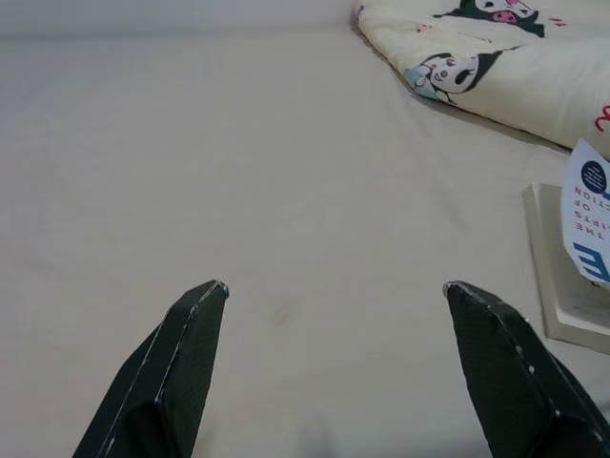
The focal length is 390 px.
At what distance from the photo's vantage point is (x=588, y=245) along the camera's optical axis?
0.34 m

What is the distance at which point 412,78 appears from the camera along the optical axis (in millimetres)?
620

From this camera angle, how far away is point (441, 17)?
77.9cm

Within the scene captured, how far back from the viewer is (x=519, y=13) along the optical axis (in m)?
0.78

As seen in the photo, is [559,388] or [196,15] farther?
[196,15]

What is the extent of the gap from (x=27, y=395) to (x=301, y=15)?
2.829ft

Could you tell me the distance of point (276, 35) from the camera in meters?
0.84

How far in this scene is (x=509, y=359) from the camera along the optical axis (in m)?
0.08

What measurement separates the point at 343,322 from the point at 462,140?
13.14 inches

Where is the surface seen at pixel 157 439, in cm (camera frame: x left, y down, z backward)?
(2.7, 3.8, -7.0)

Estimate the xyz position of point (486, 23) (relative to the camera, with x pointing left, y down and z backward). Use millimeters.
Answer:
(-349, -402, -759)

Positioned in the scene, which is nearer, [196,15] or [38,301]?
[38,301]

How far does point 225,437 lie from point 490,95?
20.18 inches

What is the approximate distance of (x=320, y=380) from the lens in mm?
282

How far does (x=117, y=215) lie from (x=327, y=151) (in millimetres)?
257

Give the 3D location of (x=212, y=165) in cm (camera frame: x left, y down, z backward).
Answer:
(11.7, -7.6, -47.2)

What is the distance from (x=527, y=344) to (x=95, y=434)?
8.0cm

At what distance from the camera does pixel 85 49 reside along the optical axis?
0.79 metres

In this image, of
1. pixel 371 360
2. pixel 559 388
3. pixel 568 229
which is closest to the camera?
pixel 559 388

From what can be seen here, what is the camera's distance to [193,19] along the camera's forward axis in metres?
0.84

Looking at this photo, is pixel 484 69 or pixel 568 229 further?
pixel 484 69

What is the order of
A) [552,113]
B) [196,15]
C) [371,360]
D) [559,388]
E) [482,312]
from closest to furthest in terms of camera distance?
[559,388], [482,312], [371,360], [552,113], [196,15]

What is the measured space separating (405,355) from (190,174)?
1.027 ft
